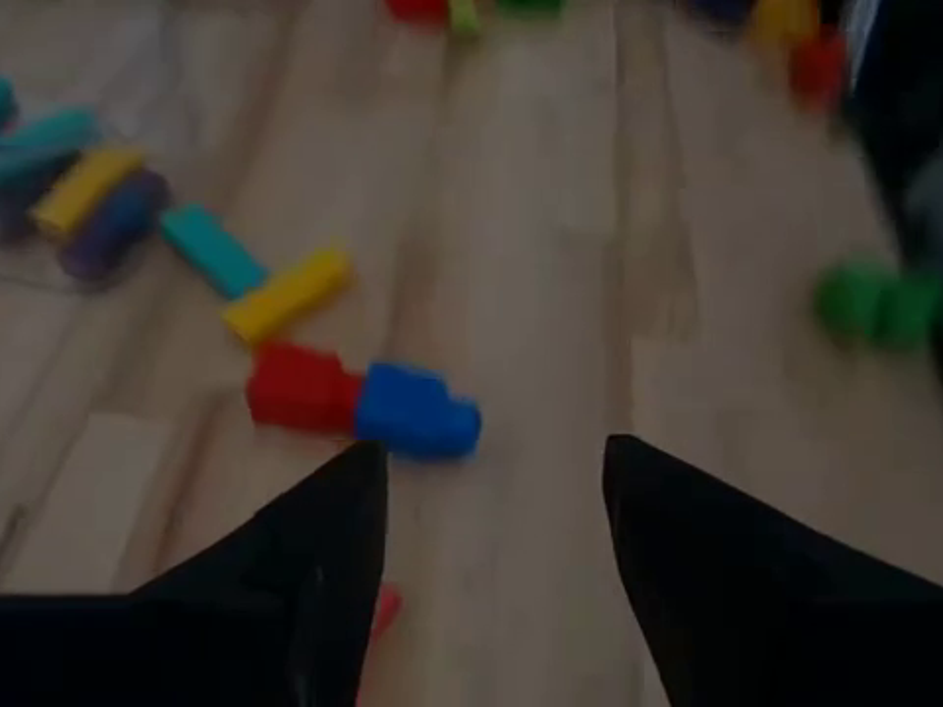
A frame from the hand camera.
Would you disagree or agree that, from the camera's view, the red block seen at (x=303, y=385) is not on the gripper's left? Answer in JSON.
Answer: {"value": "disagree"}
After rotating the image 180 degrees, would the red block seen at (x=303, y=385) be shown lower than the cyan block seen at (x=197, y=236)? Answer in JSON.
Answer: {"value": "no"}
